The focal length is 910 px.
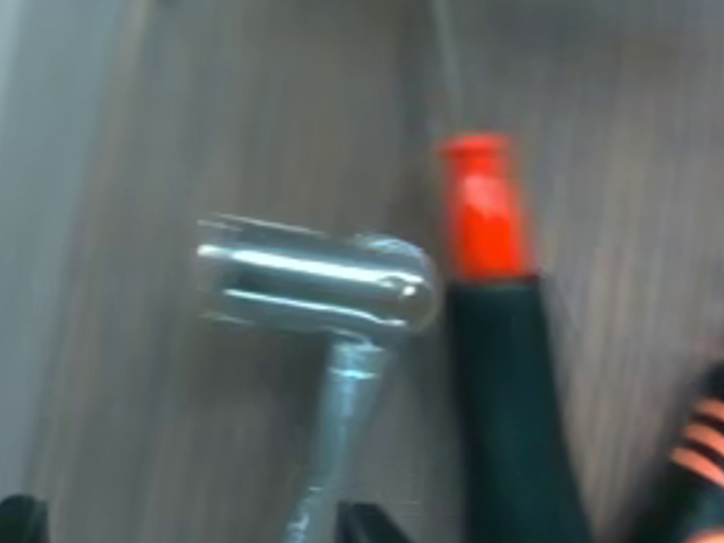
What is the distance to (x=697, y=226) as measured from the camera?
18.7 cm

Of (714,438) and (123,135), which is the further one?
(714,438)

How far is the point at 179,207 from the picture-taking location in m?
0.159

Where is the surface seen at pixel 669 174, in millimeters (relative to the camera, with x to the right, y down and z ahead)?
(57, -19, 186)

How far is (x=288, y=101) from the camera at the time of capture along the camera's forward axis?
164mm

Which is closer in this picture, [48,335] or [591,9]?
[48,335]

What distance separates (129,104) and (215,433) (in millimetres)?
61

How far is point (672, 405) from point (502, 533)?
0.148 feet

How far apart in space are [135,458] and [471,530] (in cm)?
6.1

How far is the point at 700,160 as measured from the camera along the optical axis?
0.614 ft

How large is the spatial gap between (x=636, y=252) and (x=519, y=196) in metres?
0.025

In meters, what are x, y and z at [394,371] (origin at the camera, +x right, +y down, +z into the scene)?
(0.005, 0.018, 0.171)

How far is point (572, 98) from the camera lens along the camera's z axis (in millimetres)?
180

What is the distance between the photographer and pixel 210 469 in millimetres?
162

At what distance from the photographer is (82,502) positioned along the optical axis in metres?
0.155

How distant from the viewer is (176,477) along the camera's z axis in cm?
16.0

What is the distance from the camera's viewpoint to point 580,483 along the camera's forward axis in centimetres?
18.1

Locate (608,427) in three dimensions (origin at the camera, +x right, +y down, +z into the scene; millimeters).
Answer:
(45, 29, 183)

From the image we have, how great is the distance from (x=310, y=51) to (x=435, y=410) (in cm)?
7.0

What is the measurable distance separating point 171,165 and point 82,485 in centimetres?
5.9
